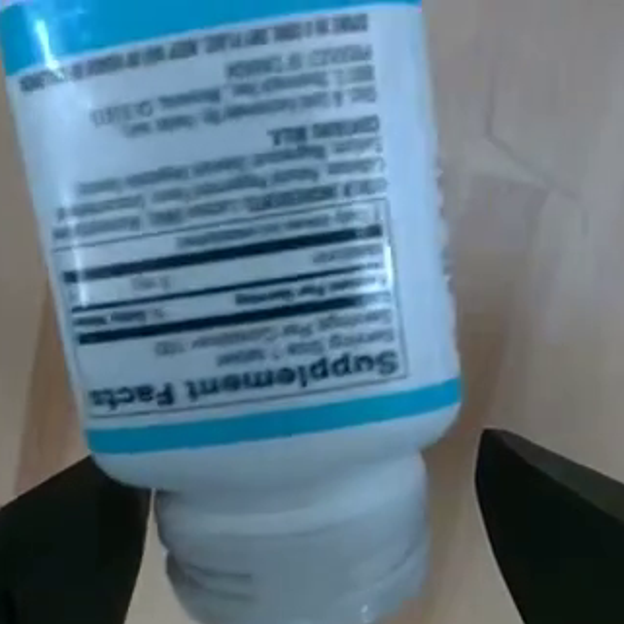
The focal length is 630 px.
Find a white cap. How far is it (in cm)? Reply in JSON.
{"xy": [300, 560], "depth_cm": 7.6}
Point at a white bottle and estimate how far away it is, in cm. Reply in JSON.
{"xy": [226, 135], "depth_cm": 6.4}
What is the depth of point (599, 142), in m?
0.104
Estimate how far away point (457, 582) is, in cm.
12.1
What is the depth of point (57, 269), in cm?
7.0
